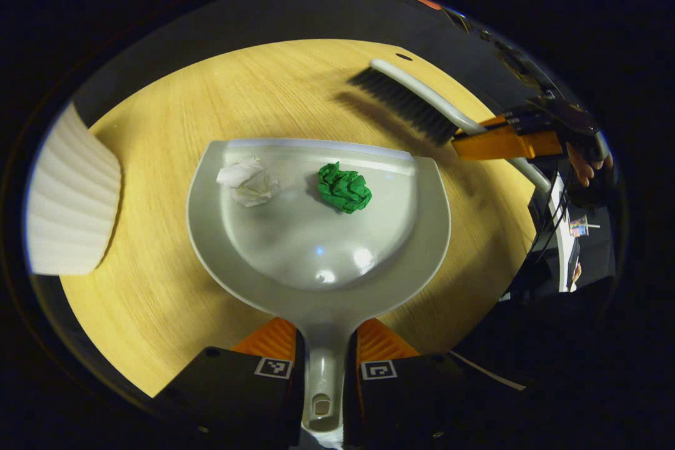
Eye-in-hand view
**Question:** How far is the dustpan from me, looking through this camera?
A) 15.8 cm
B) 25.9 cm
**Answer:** A) 15.8 cm

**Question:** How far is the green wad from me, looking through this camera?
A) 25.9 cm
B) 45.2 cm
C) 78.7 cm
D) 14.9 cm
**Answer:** D) 14.9 cm

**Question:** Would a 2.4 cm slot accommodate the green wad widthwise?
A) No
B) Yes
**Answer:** A) No

